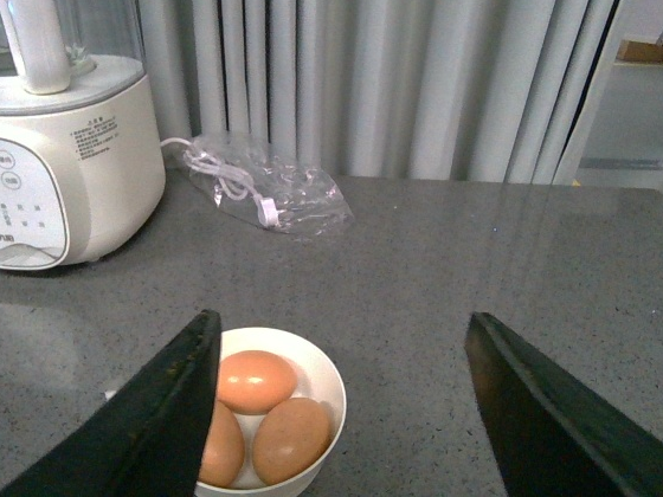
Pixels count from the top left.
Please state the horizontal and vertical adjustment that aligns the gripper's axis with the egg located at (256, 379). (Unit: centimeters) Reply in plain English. The alignment correction needed for the egg located at (256, 379) in the tool frame is 3.5 centimeters to the left and 17.3 centimeters down.
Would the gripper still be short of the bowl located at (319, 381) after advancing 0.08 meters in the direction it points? Yes.
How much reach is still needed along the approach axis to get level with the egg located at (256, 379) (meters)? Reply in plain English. Depth-wise, along the approach, the egg located at (256, 379) lies in front of the fingers by 0.136 meters.
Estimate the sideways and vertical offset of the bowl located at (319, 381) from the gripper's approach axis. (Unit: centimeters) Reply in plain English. To center the bowl located at (319, 381) on the tool axis, the gripper moves 0.5 centimeters to the right and 18.1 centimeters down.
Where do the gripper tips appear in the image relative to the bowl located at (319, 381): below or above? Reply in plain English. In the image, the gripper tips are above the bowl located at (319, 381).
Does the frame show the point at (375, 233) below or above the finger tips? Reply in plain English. In the frame, the point at (375, 233) is above the finger tips.
